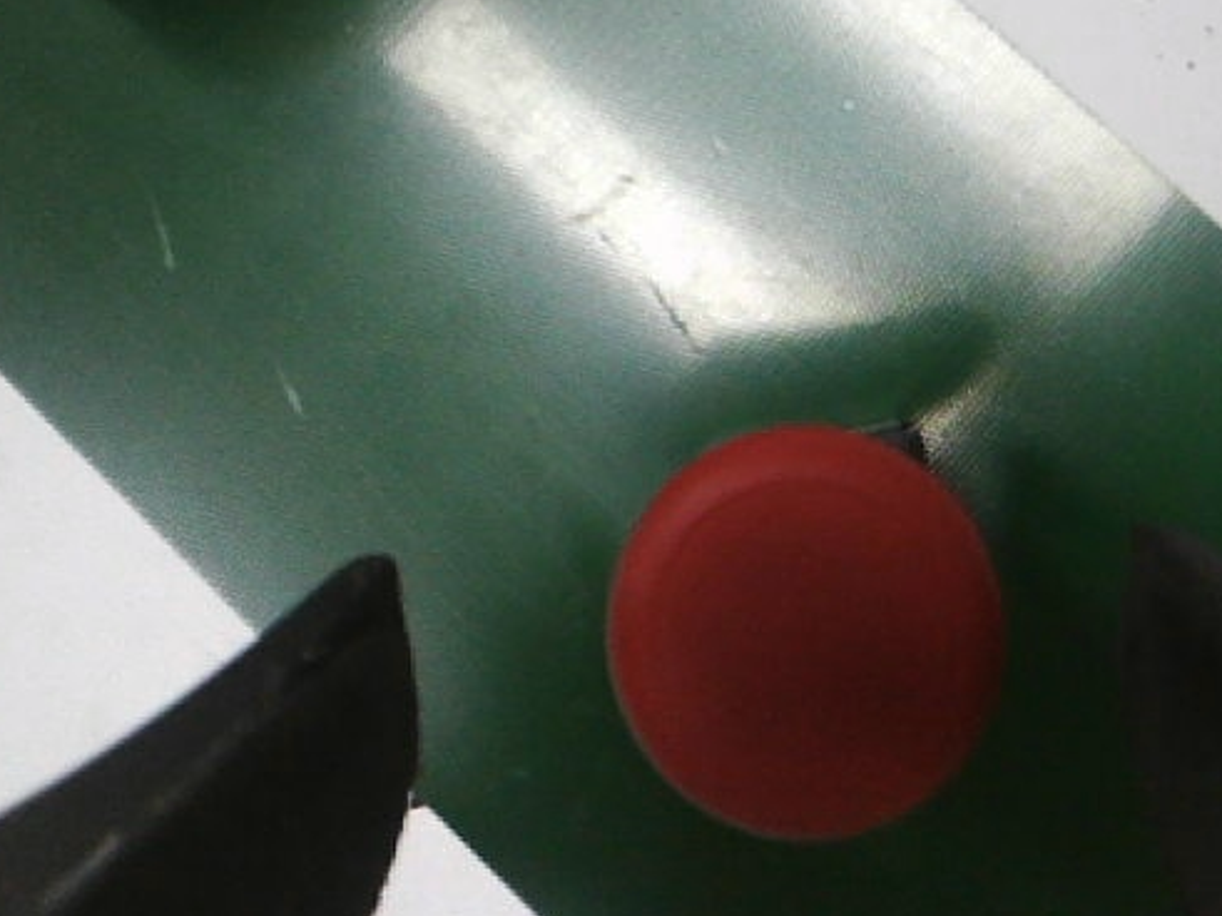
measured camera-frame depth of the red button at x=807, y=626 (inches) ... 4.5
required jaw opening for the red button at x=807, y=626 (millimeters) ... 38
